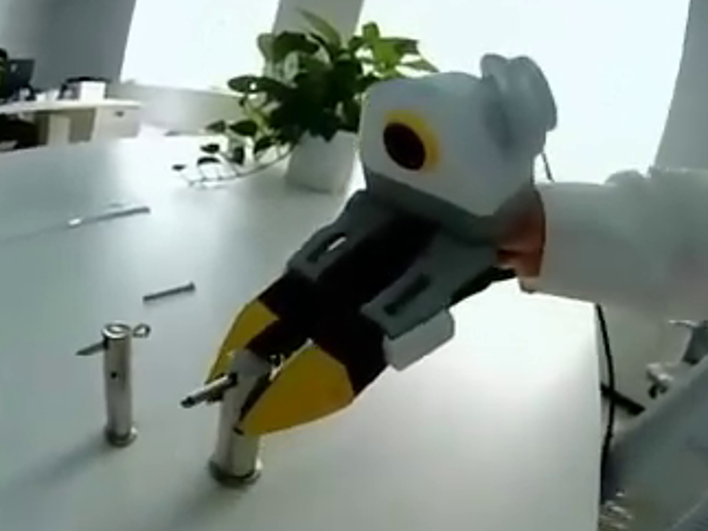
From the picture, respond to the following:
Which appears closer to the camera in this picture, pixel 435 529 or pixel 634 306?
pixel 435 529

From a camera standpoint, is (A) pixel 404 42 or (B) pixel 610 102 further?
(B) pixel 610 102

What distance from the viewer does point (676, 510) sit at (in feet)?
0.772

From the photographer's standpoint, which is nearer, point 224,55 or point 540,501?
point 540,501

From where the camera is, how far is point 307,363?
18.1 centimetres

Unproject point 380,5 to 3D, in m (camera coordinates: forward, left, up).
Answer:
(2.522, -0.189, 1.598)

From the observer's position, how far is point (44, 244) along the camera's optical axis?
1.306 ft

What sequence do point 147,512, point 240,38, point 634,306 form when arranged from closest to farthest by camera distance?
point 147,512, point 634,306, point 240,38

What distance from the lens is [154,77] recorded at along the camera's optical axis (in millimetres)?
3526

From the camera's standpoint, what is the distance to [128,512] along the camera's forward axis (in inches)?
6.43

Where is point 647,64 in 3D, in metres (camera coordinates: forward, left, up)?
(1.918, -1.519, 1.131)

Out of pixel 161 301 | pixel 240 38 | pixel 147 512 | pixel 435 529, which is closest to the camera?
pixel 147 512

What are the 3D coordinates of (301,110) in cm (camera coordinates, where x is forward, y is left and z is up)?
(82.0, 8.9, 28.6)

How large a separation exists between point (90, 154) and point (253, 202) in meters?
0.456

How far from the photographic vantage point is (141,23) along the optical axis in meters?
3.506

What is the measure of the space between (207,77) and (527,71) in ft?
11.780

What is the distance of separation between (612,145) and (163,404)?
2.463 metres

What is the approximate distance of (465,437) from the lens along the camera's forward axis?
0.928ft

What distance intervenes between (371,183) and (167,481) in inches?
6.88

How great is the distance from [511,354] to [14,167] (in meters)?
0.856

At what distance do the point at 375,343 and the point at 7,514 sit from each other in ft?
0.588

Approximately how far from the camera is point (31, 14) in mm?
3752

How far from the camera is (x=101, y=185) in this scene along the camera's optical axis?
2.102ft
